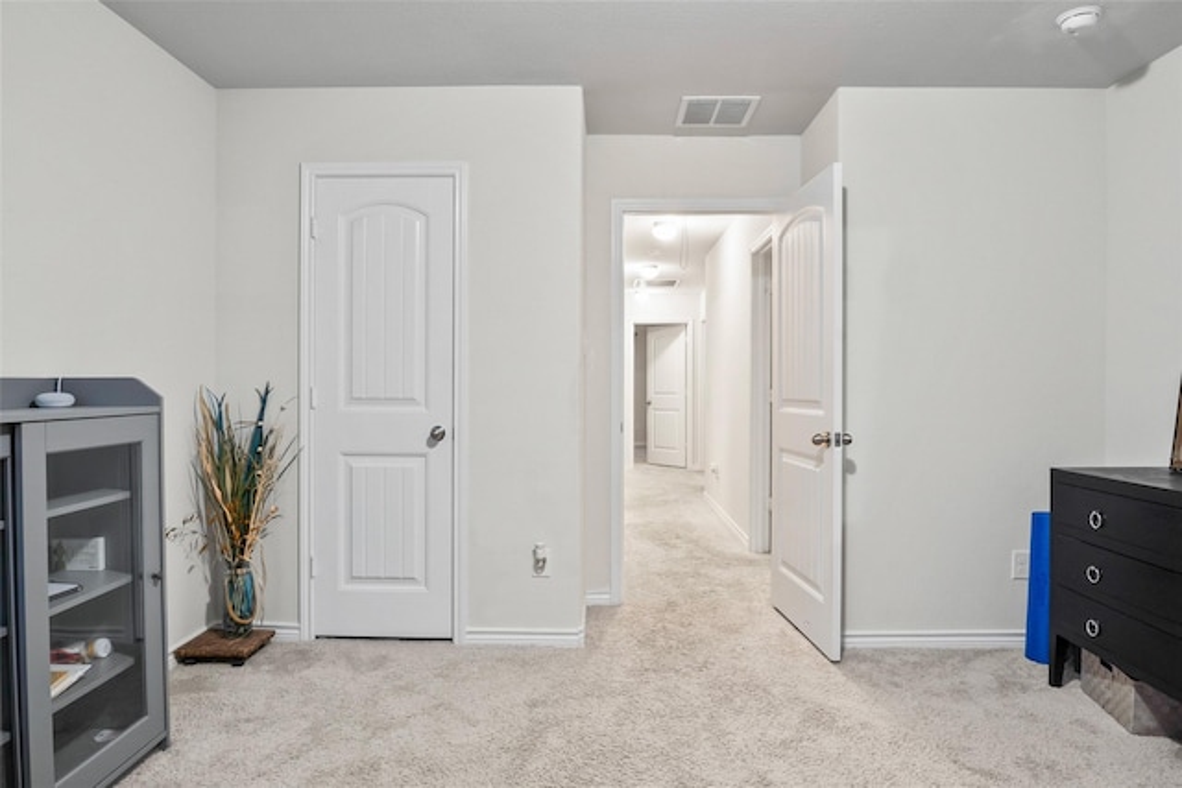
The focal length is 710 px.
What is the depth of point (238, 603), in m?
2.951
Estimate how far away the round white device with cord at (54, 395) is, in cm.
207.0
